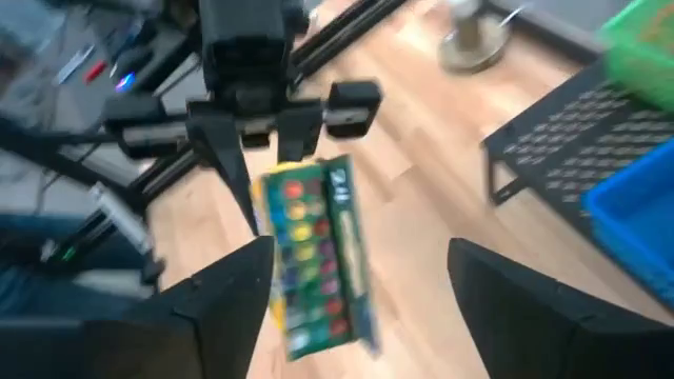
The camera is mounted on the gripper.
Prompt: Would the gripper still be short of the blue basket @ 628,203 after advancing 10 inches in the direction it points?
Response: no

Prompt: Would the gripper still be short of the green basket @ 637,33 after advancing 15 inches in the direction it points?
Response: no

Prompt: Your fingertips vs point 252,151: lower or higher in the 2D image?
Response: In the 2D image, the fingertips appear lower than point 252,151.

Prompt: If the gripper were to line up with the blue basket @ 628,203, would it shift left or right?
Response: I'm going with right.

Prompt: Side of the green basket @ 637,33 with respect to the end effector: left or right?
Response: Hmm, right.

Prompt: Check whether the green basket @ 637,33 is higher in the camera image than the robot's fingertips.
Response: Yes.

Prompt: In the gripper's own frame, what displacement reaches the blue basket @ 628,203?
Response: Shift 7.5 inches to the right, 1.3 inches down and 4.7 inches forward.

